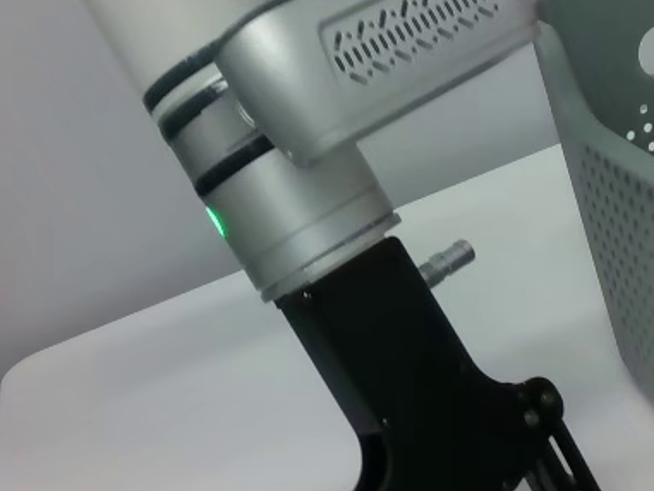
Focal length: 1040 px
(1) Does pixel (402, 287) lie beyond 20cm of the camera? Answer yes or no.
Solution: yes
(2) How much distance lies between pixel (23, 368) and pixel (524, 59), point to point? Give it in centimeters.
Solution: roughly 44.8cm
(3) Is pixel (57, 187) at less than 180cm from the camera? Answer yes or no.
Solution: yes
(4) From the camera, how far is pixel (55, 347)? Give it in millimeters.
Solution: roughly 777mm
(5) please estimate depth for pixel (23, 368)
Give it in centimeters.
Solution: roughly 76.5cm
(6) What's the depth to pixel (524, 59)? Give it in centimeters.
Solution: roughly 82.0cm
